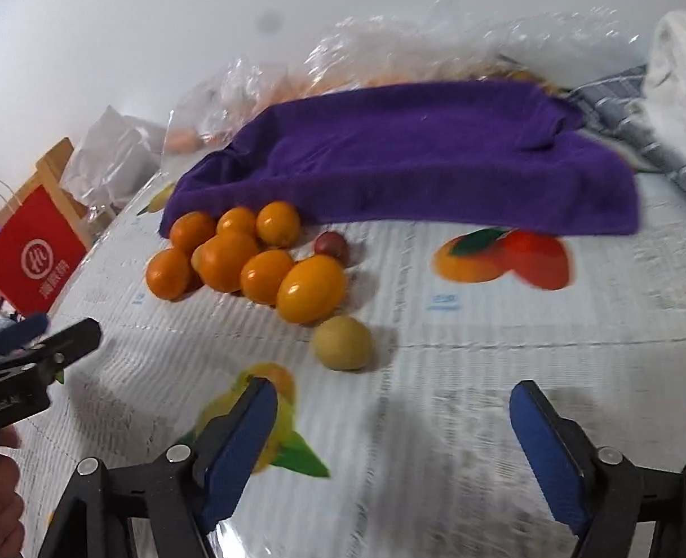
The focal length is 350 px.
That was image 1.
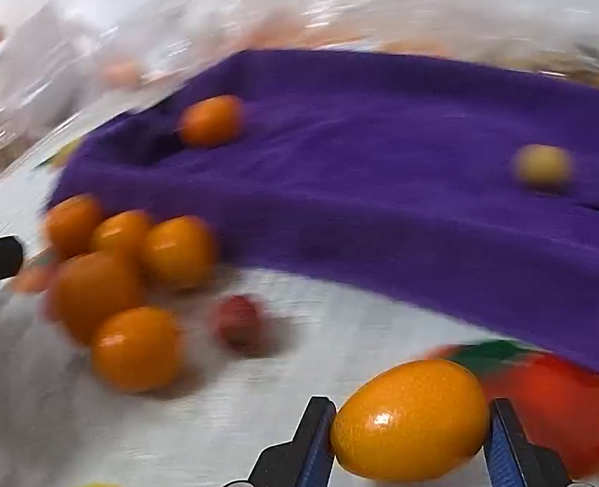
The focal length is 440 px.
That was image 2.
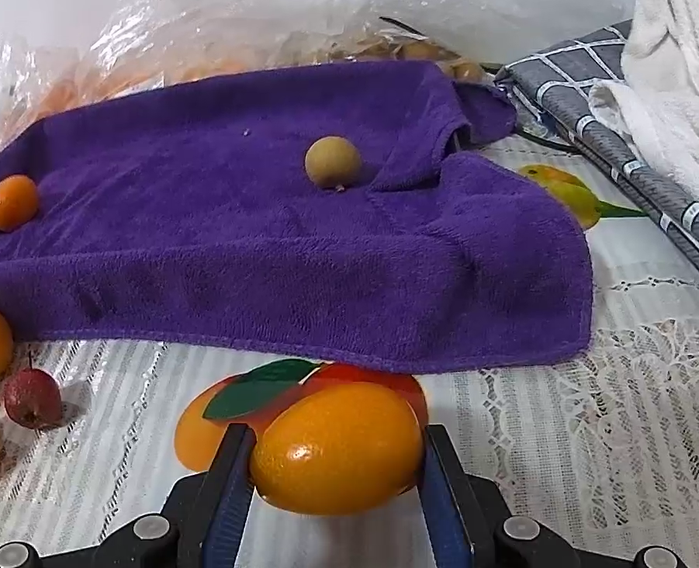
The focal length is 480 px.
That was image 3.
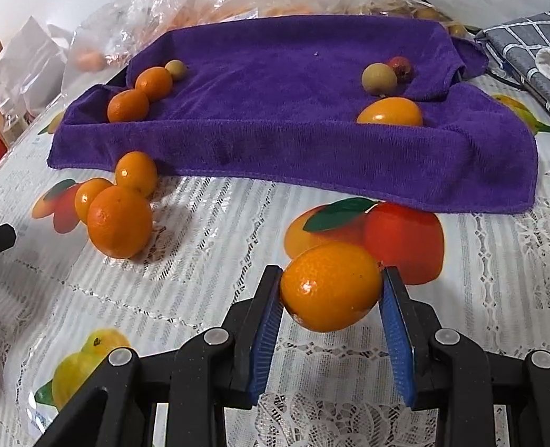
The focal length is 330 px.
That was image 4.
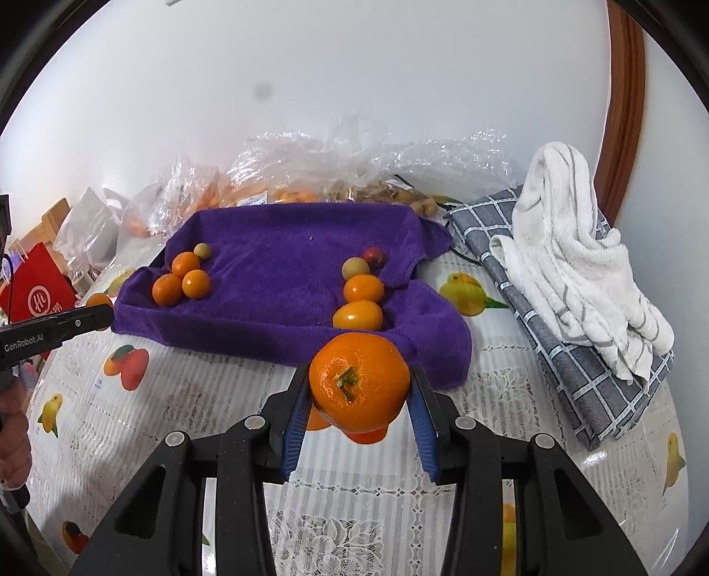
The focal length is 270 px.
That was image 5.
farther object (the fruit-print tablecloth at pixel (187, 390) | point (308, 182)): point (308, 182)
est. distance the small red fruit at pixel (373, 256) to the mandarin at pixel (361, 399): 207 millimeters
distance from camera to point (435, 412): 81 millimeters
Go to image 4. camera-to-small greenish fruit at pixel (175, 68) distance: 298 millimeters
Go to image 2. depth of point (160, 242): 192 millimeters
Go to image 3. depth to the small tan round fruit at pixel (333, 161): 229 millimeters
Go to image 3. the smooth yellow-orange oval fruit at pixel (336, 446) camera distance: 98 millimeters
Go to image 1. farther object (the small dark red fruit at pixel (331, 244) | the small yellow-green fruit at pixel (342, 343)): the small dark red fruit
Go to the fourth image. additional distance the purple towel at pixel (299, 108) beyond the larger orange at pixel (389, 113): 61 millimeters
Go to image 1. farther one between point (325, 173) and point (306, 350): point (325, 173)
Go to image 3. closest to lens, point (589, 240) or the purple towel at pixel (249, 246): the purple towel at pixel (249, 246)
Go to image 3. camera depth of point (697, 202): 171 millimeters
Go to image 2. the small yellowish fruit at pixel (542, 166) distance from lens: 205 millimeters
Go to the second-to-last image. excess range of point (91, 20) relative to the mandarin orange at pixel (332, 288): 267 millimeters
